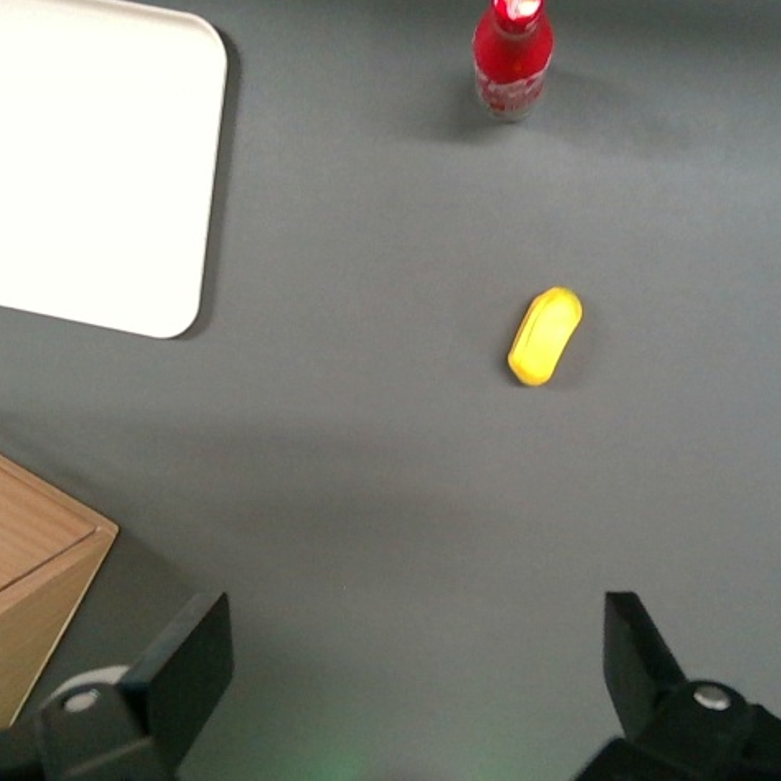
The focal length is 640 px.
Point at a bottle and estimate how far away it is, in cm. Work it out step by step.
Position in the image: (512, 55)
Endpoints: (474, 56), (551, 56)
Size in the image = 551 - 474 = 77 px
Physical size ≈ 4.8 cm
Depth = focal length · physical size / size in the image = 640 · 4.8 / 77 = 39.9 cm
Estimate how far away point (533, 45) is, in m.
0.367
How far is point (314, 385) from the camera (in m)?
0.565
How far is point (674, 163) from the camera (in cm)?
51.4
